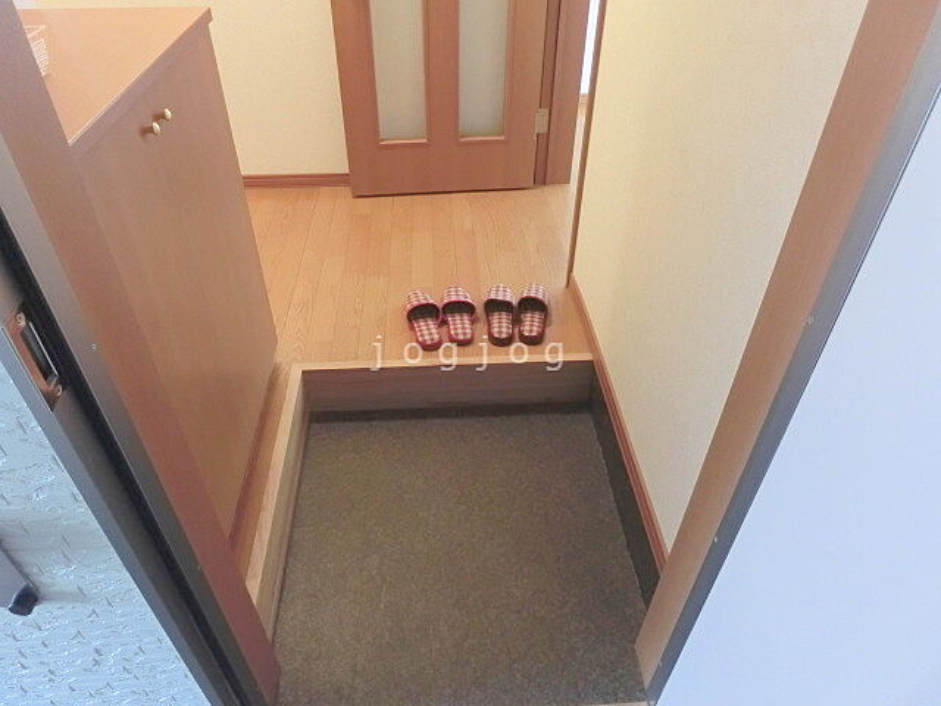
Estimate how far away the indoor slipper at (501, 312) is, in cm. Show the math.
Edges: (499, 285), (499, 346)
True span across the line of sight ≈ 18.6 cm
Apparent span = 346 - 285 = 61 px
Focal length ≈ 650 px
Depth = focal length * true span / apparent span = 650 * 18.6 / 61 = 198.2 cm
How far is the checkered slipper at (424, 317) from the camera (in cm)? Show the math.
Edges: (422, 292), (425, 350)
True span across the line of sight ≈ 17.4 cm
Apparent span = sqrt((425 - 422)^2 + (350 - 292)^2) = 58 px
Depth = focal length * true span / apparent span = 650 * 17.4 / 58 = 195.0 cm
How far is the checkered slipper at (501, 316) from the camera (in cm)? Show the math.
Edges: (499, 285), (499, 346)
True span across the line of sight ≈ 18.6 cm
Apparent span = 346 - 285 = 61 px
Depth = focal length * true span / apparent span = 650 * 18.6 / 61 = 198.2 cm
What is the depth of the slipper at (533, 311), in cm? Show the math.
Edges: (532, 284), (532, 346)
True span across the line of sight ≈ 18.7 cm
Apparent span = 346 - 284 = 62 px
Depth = focal length * true span / apparent span = 650 * 18.7 / 62 = 196.0 cm
